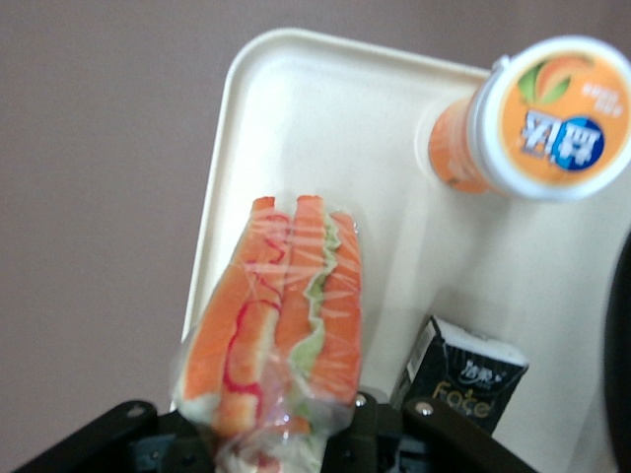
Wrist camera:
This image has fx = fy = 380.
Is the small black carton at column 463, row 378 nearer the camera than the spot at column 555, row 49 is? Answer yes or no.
no
